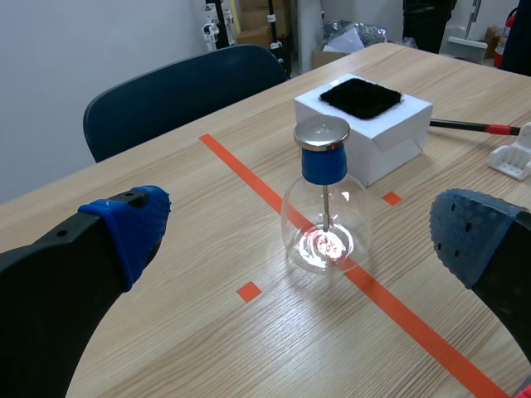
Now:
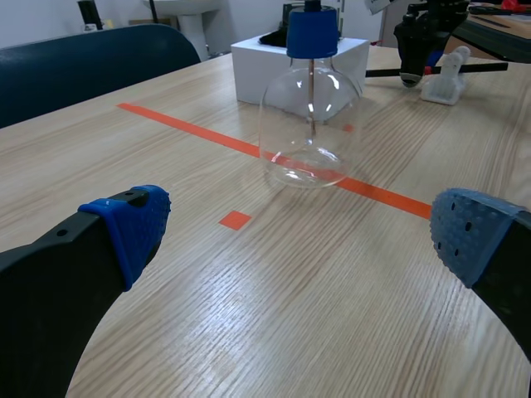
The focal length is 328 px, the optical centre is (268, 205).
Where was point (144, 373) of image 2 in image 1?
out of view
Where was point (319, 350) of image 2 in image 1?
out of view
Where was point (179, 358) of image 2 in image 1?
out of view
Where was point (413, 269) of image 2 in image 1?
[367, 382]
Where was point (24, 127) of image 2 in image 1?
[132, 155]
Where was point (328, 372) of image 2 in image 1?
out of view
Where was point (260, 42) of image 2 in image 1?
[320, 98]
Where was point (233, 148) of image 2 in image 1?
[274, 208]
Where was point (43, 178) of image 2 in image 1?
hidden
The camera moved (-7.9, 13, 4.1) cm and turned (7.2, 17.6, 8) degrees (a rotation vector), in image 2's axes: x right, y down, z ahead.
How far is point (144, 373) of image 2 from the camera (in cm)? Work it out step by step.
Same point in image 1: out of view, so can't triangulate
Depth by eye ≈ 17.3 cm
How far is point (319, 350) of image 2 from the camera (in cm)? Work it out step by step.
Same point in image 1: out of view, so can't triangulate
Depth by eye ≈ 18.1 cm
